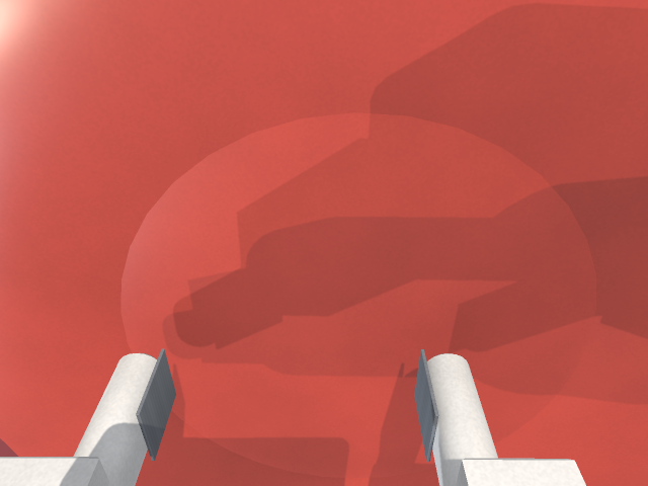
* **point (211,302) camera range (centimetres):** 13.9
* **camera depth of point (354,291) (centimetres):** 13.5
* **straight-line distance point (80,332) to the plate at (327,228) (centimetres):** 8.0
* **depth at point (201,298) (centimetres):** 13.8
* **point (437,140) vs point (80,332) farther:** point (80,332)
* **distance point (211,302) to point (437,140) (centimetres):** 7.6
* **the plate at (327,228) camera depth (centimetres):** 12.5
